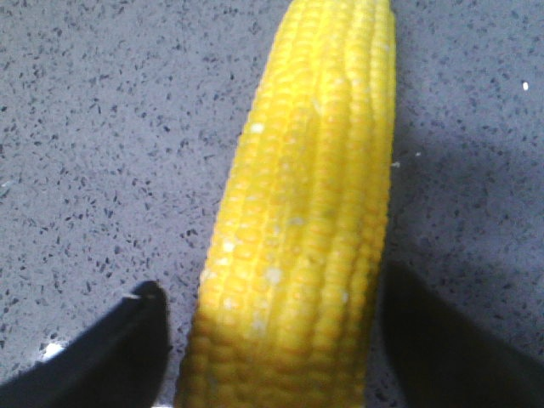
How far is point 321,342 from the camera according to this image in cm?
10.3

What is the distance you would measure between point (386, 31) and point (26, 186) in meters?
0.141

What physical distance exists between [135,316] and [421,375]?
0.069 metres

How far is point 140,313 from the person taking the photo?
4.02 inches

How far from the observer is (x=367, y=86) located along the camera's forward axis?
0.124 m

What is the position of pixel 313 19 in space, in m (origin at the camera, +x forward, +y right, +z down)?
(0.131, 0.014, -0.054)

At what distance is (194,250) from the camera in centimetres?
15.2

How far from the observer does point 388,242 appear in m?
0.149

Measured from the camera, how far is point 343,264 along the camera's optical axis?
10.9 cm

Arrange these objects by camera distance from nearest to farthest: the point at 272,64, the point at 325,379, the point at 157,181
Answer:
1. the point at 325,379
2. the point at 272,64
3. the point at 157,181

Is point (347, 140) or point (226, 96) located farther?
point (226, 96)

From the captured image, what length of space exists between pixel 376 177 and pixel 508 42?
0.313ft

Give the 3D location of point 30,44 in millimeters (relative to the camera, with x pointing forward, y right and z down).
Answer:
(176, -100, -62)

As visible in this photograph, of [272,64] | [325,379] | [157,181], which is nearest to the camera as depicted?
[325,379]

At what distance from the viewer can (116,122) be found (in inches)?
6.52

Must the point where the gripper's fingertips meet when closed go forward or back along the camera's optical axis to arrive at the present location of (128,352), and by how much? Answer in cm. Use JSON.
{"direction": "back", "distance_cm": 2.1}

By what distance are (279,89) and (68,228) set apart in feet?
0.312

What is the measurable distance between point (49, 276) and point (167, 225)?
1.80 inches

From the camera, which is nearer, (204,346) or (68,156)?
(204,346)

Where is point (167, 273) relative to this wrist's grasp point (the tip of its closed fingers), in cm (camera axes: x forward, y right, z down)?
(3.4, -3.9, -0.4)

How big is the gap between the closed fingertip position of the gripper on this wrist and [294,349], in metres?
0.016

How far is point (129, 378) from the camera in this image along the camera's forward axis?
0.096 metres

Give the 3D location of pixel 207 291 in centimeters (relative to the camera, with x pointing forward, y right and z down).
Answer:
(11.0, -1.6, 2.6)

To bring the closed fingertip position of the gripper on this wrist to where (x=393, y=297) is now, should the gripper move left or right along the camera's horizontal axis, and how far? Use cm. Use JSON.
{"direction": "right", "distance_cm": 3.2}

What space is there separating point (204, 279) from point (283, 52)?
72 mm

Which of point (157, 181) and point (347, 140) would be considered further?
point (157, 181)

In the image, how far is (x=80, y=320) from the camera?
14.8 cm
